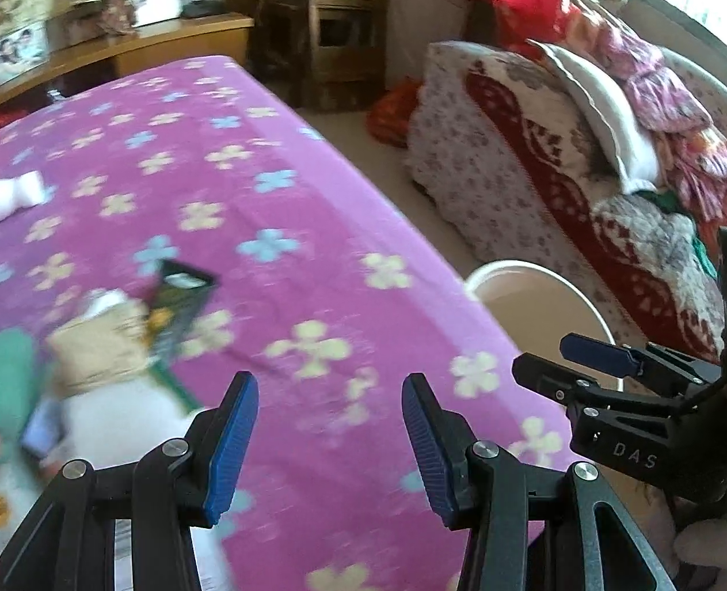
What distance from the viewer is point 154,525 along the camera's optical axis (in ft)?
0.153

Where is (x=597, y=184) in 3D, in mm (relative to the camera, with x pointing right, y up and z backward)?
(493, 228, -597)

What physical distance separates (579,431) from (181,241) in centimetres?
30.0

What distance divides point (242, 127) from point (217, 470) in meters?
0.422

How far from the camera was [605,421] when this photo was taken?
113 millimetres

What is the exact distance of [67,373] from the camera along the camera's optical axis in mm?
127

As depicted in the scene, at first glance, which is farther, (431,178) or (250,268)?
(431,178)

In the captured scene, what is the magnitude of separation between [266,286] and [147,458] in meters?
0.196

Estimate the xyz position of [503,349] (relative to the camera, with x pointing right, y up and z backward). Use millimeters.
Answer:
(110, -42, -262)

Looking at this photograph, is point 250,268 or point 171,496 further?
point 250,268

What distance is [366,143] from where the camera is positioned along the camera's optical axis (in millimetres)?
1237

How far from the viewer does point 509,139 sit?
0.680 m

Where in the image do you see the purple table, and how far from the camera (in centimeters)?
(277, 198), 31.4 centimeters

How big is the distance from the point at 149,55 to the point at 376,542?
147.4 centimetres

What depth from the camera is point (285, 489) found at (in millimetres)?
175

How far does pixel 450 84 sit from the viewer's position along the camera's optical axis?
76.8 centimetres

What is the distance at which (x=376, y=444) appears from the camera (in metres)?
0.202

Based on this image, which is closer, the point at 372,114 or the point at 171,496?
the point at 171,496
